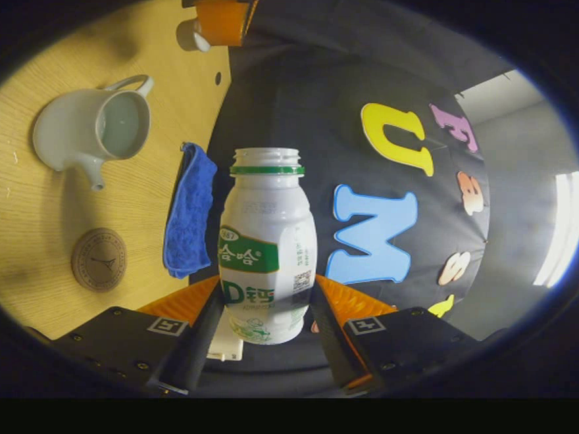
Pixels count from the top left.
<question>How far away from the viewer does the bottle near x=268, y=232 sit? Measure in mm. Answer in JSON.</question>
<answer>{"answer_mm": 103}</answer>
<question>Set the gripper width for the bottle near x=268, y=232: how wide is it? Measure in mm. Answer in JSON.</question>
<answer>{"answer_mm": 54}</answer>
